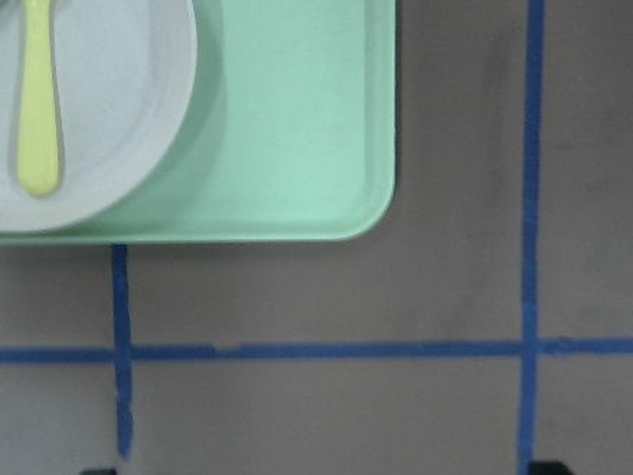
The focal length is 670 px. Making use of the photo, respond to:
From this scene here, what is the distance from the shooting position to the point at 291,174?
388 millimetres

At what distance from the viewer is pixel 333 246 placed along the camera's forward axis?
39.7cm

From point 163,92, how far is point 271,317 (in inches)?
5.70

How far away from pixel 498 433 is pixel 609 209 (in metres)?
0.150

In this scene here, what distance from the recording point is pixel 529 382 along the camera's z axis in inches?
16.33

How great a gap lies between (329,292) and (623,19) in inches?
9.18

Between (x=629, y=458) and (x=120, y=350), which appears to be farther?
(x=629, y=458)

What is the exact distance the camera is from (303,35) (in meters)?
0.384

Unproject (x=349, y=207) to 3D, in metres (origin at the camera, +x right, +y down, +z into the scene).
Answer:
(0.019, -0.017, 0.392)

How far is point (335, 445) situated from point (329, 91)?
211mm

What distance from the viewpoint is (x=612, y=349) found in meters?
0.418

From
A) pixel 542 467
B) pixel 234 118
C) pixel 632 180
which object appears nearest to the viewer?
pixel 542 467

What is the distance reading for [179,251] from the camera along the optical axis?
0.389m

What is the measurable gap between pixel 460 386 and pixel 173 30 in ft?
0.876

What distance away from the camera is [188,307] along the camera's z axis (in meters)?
0.392

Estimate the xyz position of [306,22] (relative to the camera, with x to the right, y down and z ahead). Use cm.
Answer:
(-0.6, -12.3, 38.3)

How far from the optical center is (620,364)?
41.9 cm

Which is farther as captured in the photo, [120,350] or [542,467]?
[120,350]

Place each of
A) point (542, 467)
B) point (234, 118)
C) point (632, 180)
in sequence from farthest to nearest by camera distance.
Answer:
point (632, 180) > point (234, 118) > point (542, 467)

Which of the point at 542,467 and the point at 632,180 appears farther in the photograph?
the point at 632,180

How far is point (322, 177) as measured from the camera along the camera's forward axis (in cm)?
38.9

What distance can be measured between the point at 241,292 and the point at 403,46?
171 mm

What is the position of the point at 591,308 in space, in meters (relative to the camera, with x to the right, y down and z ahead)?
(0.165, 0.043, 0.414)
